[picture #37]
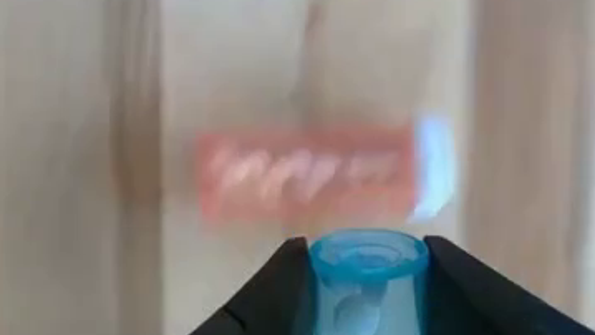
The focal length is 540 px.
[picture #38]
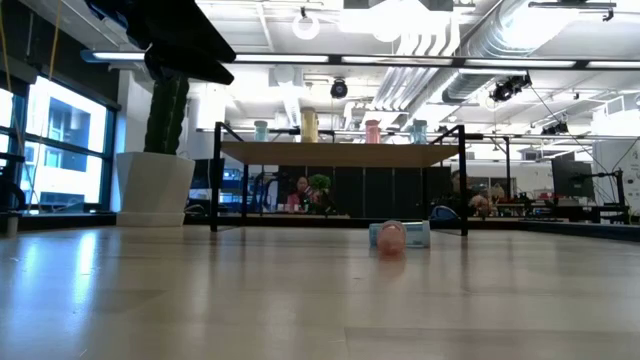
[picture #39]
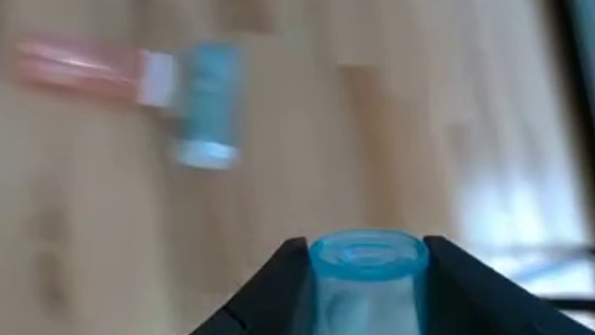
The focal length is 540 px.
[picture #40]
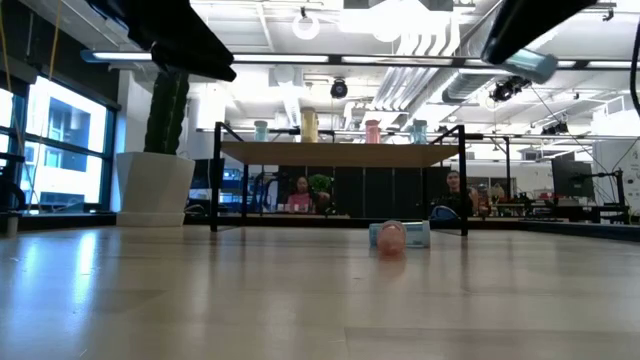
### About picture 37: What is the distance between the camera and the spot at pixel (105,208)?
147 millimeters

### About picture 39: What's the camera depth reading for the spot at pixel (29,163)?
242 millimeters

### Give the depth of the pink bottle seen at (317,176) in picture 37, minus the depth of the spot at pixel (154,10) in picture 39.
-131 millimeters

